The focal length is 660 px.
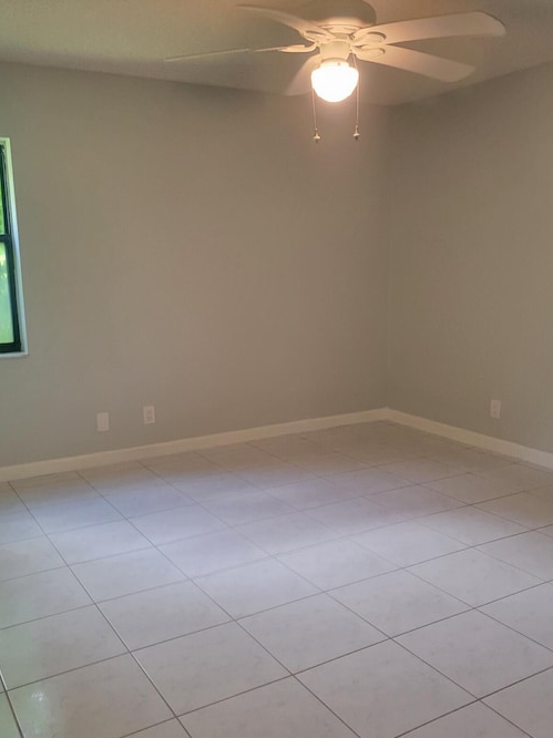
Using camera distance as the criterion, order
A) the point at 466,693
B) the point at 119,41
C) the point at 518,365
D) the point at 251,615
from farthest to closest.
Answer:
1. the point at 518,365
2. the point at 119,41
3. the point at 251,615
4. the point at 466,693

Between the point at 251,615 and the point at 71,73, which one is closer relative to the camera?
the point at 251,615

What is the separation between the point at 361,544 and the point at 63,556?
1.31m

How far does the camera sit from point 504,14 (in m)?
3.02

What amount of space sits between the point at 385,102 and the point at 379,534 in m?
3.14

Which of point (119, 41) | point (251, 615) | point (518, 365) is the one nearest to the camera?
point (251, 615)

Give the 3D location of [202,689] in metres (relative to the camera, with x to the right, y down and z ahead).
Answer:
(-0.22, 0.95, 1.94)

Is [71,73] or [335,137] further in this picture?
[335,137]

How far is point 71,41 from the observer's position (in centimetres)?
325

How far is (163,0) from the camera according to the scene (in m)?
2.75

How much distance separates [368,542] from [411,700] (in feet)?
3.59

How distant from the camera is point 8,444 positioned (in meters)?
3.83

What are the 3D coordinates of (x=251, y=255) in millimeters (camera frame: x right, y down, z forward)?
(-172, -758, 4443)

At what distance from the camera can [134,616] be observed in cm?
235

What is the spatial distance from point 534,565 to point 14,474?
284 centimetres

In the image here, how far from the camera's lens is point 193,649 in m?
2.14

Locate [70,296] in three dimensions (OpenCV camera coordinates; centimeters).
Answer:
(-122, -43, 389)

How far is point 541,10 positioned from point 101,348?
2.86 m

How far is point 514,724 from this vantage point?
180cm

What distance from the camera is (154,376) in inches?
166

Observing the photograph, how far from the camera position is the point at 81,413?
403 cm

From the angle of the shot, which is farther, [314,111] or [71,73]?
[314,111]

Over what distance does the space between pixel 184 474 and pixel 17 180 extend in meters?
1.92
